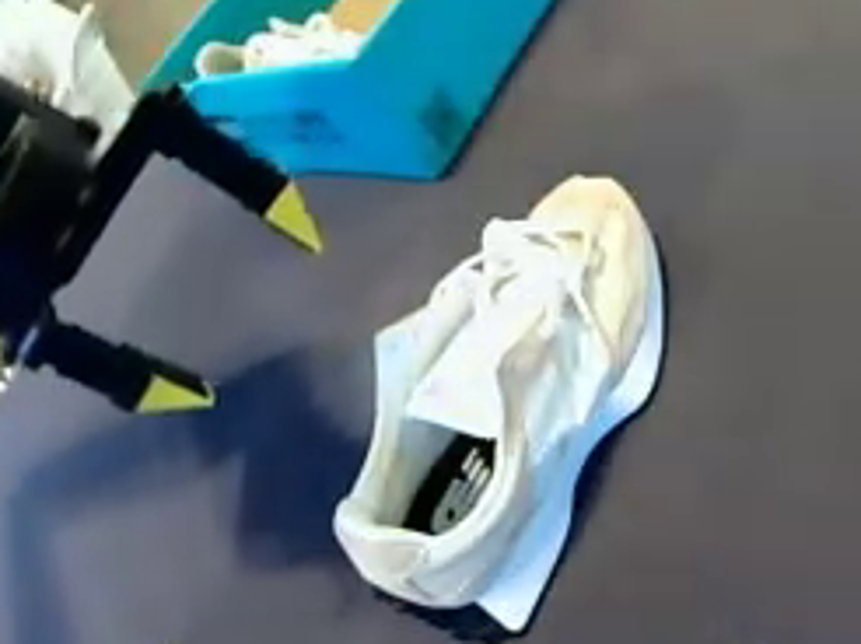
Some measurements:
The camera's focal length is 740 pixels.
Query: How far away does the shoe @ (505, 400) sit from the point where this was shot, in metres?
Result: 0.351 m
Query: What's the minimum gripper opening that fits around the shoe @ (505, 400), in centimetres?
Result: 13.2 cm
